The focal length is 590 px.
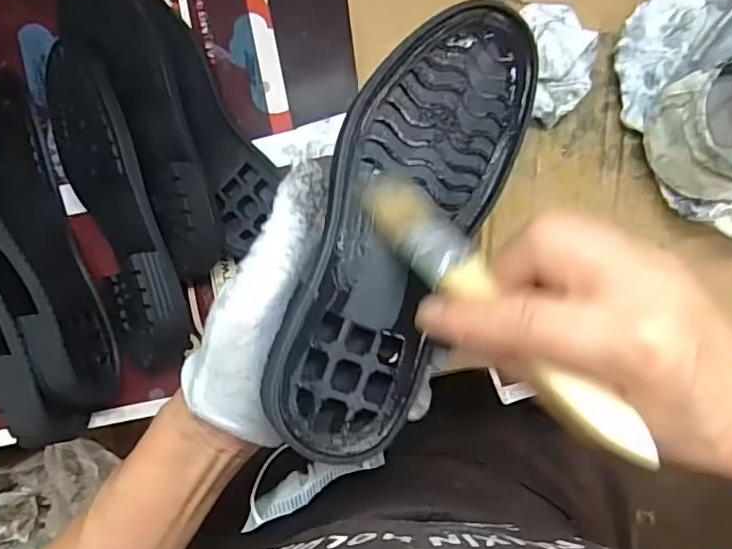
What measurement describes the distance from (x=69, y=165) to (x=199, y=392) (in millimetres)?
244

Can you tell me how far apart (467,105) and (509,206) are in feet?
0.37

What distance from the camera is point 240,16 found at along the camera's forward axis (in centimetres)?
41.2

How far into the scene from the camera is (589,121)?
1.254ft

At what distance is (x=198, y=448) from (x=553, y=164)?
0.886ft

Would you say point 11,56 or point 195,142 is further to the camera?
point 11,56

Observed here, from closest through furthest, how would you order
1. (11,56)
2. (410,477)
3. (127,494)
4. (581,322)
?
(581,322), (127,494), (410,477), (11,56)

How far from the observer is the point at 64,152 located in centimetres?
40.9

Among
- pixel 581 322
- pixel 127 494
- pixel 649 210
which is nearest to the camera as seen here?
pixel 581 322

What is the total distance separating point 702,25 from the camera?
36.9cm

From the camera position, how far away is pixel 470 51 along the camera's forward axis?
10.99 inches

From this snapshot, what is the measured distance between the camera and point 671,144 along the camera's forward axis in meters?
0.34

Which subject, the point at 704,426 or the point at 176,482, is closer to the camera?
the point at 704,426

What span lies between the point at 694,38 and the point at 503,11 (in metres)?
0.16

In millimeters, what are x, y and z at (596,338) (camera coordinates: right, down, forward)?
(76, 21, 192)

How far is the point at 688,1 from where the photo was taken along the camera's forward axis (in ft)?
1.22

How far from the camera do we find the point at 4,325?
1.138 ft

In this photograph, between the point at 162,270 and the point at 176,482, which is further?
the point at 162,270

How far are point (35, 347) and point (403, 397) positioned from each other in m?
0.24

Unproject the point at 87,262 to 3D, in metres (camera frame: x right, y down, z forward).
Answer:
(-0.192, -0.007, 0.409)

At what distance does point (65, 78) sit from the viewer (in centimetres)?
39.4

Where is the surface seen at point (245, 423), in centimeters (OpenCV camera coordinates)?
(-5.3, 6.6, 25.4)

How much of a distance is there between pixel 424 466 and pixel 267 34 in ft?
0.99
